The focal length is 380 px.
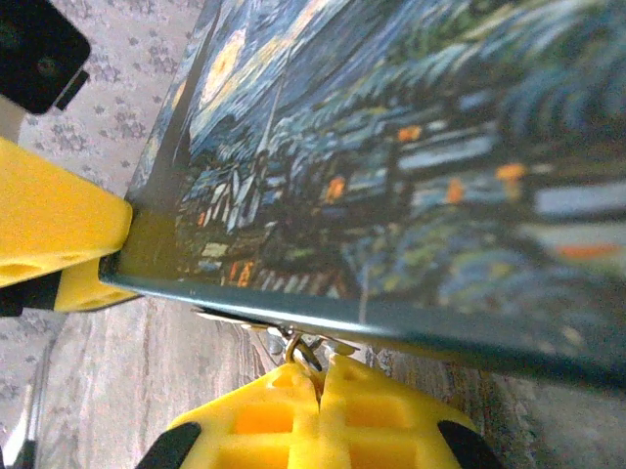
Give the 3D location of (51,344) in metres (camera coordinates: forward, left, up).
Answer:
(0.595, 0.414, -0.173)

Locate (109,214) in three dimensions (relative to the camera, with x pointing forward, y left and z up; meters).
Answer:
(0.110, 0.060, 0.006)

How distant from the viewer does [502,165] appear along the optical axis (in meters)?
0.028

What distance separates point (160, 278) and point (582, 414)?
90 mm

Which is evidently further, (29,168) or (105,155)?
(105,155)

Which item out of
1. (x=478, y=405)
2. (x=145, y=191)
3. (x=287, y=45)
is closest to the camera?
(x=287, y=45)

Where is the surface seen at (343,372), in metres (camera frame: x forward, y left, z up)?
(0.083, -0.006, -0.030)

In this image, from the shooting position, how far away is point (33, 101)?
163mm

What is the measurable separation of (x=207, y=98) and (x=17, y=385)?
73.4 cm

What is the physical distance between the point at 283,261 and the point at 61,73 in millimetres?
179

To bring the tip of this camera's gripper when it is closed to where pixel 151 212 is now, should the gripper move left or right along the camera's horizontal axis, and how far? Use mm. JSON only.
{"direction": "left", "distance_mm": 44}

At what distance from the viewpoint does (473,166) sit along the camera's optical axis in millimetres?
29

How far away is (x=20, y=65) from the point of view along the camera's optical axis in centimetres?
15.3

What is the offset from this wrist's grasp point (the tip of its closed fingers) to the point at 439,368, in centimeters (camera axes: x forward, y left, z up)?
(1.1, -3.3, -0.1)

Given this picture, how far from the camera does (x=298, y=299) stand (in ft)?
0.138

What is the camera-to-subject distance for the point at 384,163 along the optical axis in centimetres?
3.7

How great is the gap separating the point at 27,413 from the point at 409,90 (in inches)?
26.93

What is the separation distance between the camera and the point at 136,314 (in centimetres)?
32.1

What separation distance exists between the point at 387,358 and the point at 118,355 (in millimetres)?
279

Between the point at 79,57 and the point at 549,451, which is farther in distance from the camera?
the point at 79,57

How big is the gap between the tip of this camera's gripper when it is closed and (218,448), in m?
0.039

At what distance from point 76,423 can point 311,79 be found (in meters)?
0.399

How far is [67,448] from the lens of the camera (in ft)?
1.086

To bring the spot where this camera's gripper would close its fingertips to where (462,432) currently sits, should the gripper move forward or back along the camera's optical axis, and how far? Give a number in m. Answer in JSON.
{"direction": "back", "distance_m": 0.034}

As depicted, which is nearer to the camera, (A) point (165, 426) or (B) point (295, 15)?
(B) point (295, 15)

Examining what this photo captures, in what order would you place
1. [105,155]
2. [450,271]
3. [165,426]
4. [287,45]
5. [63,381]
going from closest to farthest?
[450,271]
[287,45]
[165,426]
[63,381]
[105,155]

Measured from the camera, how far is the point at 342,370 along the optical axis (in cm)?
8.4
